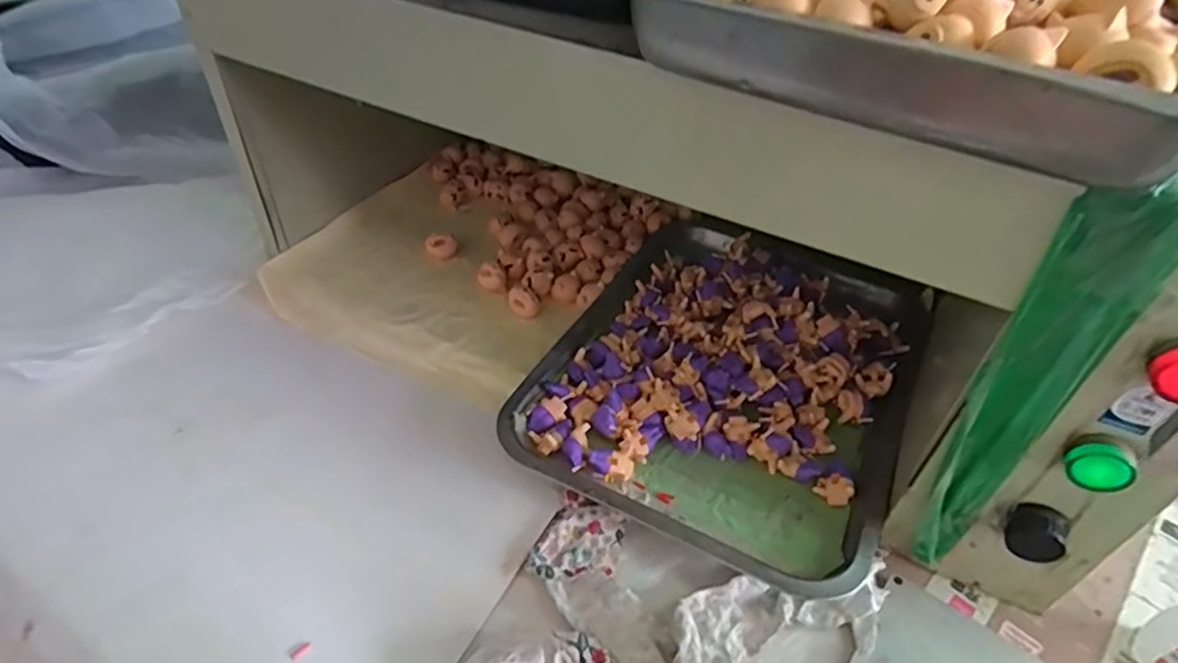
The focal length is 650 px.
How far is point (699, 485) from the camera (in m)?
0.51
